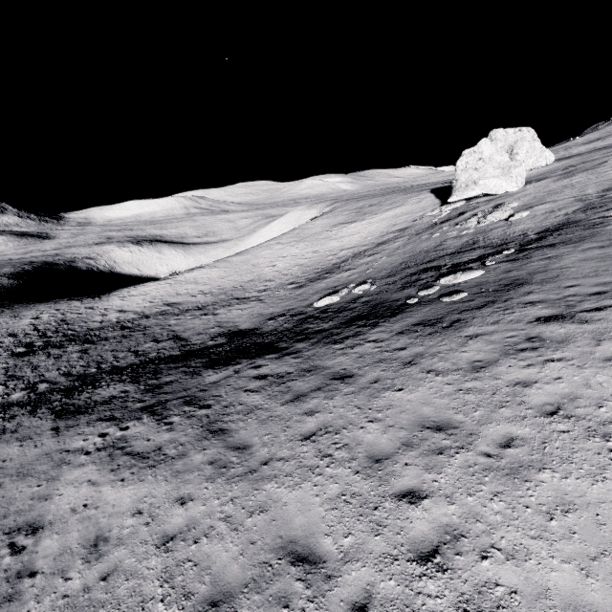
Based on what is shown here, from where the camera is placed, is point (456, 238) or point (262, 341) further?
point (456, 238)

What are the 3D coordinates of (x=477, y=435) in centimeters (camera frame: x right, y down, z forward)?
(392, 296, 698)

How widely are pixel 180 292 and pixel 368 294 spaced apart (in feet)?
101

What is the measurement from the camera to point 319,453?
812cm

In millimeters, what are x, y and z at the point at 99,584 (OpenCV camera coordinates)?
(-4585, 6202, 6809)

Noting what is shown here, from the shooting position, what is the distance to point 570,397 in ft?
22.9

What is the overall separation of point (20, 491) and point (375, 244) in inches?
1298

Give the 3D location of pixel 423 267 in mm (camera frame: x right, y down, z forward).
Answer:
(8009, -2648, 20922)

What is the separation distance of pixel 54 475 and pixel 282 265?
33.9 m

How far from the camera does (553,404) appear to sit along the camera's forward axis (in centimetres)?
700

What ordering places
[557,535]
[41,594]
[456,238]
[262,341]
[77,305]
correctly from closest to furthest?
1. [557,535]
2. [41,594]
3. [262,341]
4. [456,238]
5. [77,305]

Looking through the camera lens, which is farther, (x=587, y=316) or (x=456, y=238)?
(x=456, y=238)

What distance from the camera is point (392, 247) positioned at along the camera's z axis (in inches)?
1219

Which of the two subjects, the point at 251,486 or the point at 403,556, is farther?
the point at 251,486

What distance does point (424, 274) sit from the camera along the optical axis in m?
19.3

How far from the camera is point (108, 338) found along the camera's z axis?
29484 mm

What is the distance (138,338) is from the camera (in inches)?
1085

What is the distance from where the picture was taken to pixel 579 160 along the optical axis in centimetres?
3631

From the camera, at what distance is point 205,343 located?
2216 centimetres

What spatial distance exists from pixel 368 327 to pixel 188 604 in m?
11.1

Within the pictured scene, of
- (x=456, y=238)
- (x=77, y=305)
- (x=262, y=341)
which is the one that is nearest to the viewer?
(x=262, y=341)

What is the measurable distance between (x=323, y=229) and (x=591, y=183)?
33858 millimetres

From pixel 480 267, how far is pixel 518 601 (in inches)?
600
